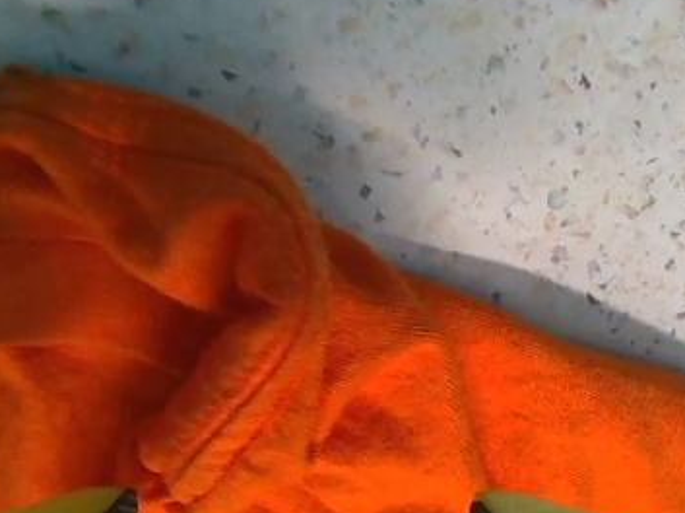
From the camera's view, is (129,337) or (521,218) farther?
(521,218)

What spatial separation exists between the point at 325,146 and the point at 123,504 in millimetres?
61

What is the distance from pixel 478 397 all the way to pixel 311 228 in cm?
4.9

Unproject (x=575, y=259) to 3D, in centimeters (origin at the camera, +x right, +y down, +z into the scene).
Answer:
(4.3, 0.0, 14.3)

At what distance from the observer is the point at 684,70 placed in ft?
0.434

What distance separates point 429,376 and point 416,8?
59mm

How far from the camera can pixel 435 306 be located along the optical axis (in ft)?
0.430

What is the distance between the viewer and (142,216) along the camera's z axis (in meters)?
0.102

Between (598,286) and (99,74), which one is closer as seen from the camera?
(99,74)

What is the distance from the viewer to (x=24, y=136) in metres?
0.096

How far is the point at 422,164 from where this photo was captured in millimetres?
125

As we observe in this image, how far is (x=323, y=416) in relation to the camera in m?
0.122

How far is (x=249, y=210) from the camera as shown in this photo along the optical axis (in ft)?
0.341

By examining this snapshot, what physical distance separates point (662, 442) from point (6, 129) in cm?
13.5

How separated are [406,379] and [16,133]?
71 mm

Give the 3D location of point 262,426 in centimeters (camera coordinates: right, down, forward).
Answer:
(-1.2, 2.5, 11.2)

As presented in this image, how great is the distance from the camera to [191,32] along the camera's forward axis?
0.105 metres

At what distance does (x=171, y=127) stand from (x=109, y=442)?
1.98 inches

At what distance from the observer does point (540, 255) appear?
14.0 cm

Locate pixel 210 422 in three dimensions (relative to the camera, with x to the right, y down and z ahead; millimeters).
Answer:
(-19, 23, 105)

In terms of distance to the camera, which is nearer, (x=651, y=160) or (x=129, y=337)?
(x=129, y=337)
